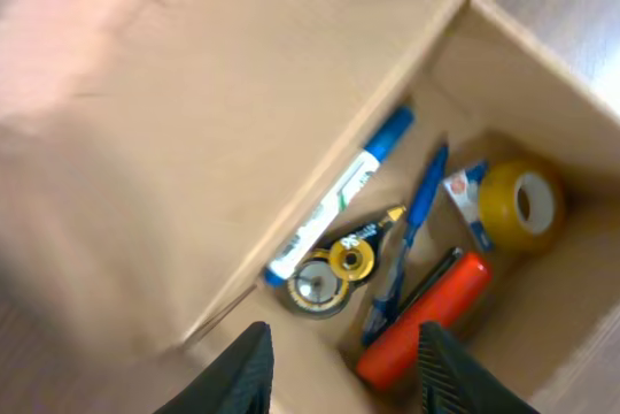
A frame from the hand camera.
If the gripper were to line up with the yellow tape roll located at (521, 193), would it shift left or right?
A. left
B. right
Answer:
B
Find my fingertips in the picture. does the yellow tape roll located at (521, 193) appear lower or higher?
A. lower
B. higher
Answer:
B
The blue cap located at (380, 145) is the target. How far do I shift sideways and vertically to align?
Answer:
2.0 cm to the right, 0.4 cm up
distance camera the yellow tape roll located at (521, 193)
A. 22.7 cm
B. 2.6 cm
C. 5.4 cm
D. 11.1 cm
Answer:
A
